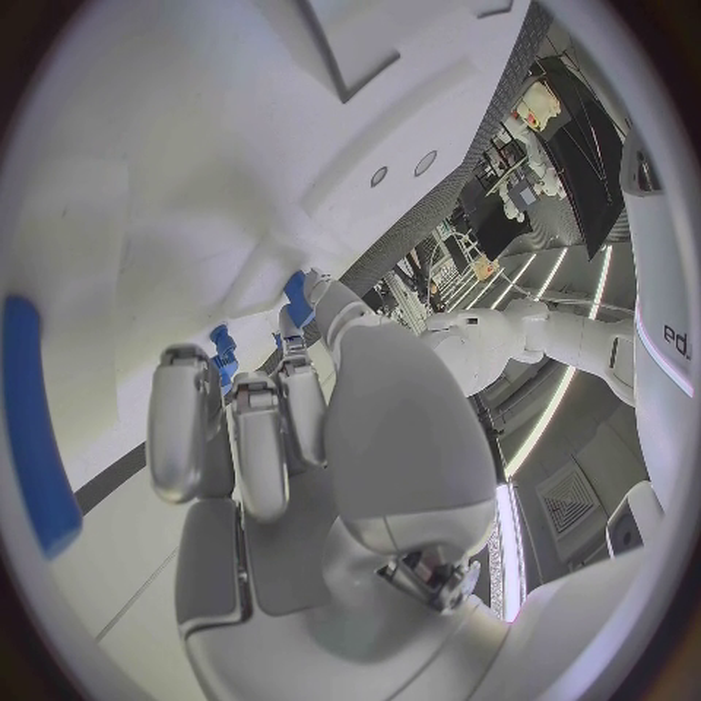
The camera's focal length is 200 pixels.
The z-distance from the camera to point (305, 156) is 6.3 cm.
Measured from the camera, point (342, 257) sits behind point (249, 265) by 8.6 cm.
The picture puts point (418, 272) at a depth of 70.7 cm.
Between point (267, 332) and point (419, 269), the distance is 66.7 cm.
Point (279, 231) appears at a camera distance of 9.0 cm.
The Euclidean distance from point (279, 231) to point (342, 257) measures 9.7 cm.
